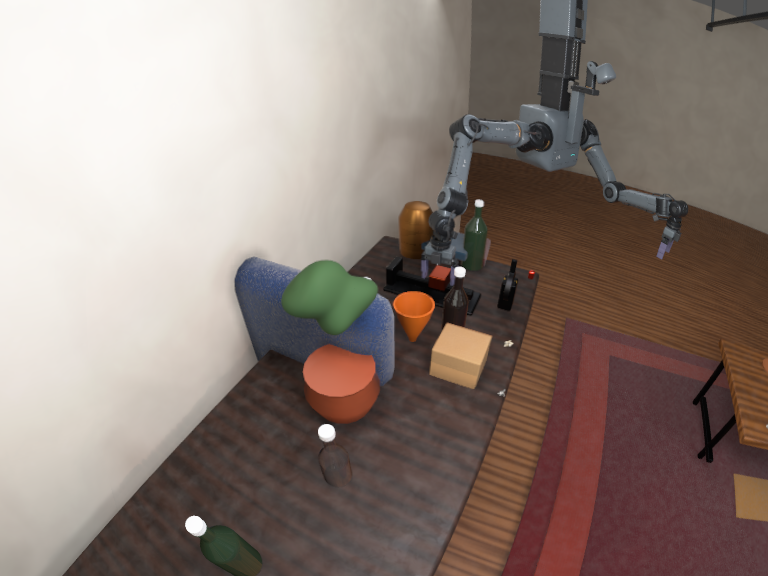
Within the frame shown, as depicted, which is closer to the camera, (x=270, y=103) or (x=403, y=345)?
(x=270, y=103)

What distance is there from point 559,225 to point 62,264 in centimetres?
395.9

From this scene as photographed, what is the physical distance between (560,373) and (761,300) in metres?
2.874

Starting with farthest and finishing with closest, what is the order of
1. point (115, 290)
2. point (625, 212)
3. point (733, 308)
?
point (625, 212), point (733, 308), point (115, 290)

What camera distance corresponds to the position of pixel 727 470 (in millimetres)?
1304

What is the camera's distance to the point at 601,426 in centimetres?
169.9

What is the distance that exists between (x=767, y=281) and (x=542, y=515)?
13.416ft

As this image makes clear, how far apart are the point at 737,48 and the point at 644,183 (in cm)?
264.4

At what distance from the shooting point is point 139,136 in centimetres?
64.8

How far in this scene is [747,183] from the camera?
364.0cm

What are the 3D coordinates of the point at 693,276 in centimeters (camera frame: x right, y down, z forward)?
(302.9, -11.3, 285.0)

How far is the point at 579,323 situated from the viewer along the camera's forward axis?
93.47 inches

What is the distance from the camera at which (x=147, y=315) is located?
79.3 centimetres

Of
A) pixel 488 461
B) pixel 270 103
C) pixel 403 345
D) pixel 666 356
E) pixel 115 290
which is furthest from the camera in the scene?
pixel 666 356

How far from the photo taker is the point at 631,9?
3.328 meters

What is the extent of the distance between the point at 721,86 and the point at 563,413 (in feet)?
17.162

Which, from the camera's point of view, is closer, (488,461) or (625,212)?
(488,461)

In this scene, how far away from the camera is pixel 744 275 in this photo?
2.854 m

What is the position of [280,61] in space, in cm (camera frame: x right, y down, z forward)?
(-30.2, -66.1, 94.3)

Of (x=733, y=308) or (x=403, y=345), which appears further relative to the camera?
(x=733, y=308)

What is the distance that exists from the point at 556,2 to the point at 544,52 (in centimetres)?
23.6

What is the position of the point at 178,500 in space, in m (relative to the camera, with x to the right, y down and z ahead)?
(-0.497, 0.514, 0.724)

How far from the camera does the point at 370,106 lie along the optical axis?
57.66 inches
